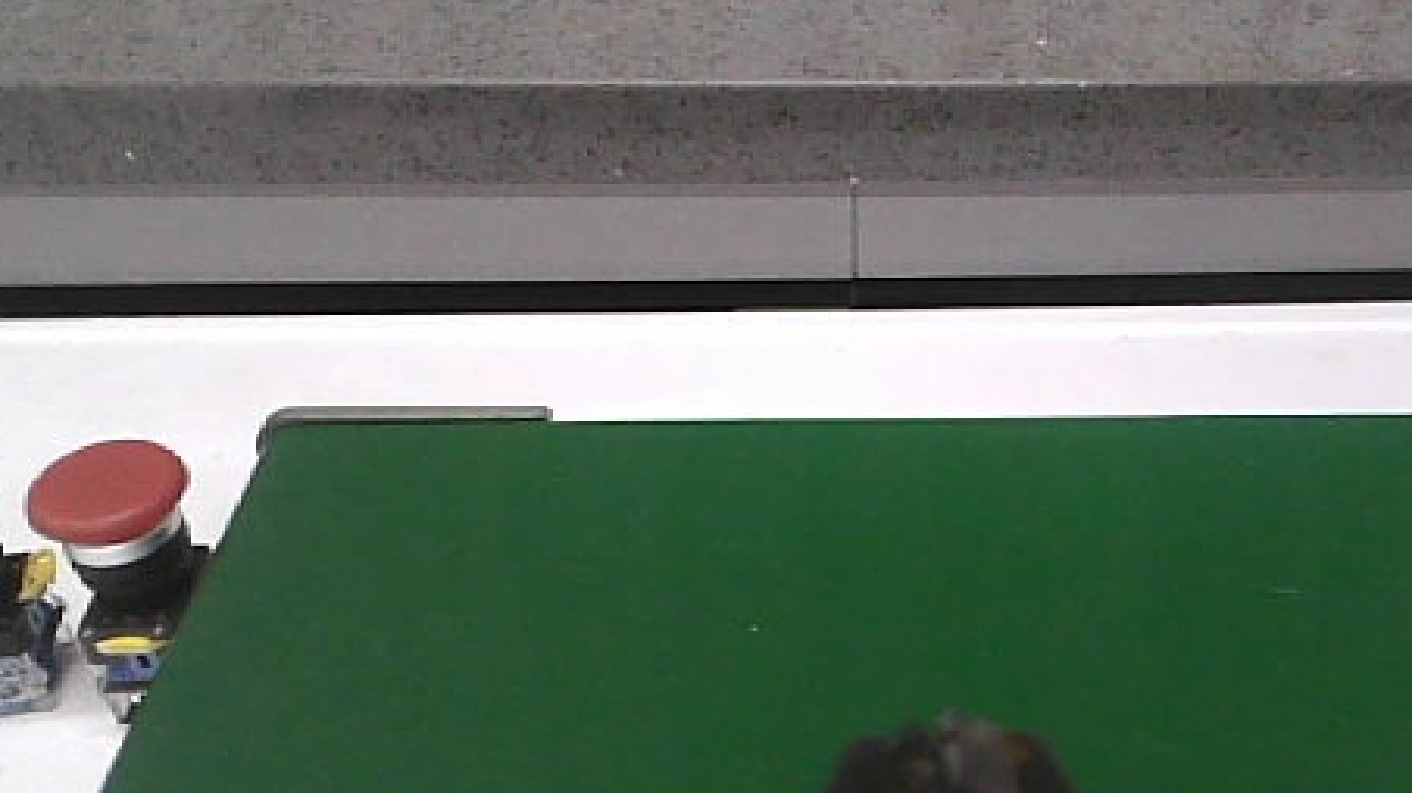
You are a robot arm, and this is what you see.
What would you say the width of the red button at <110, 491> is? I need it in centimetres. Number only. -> 3.7
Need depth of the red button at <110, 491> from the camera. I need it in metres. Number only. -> 0.395
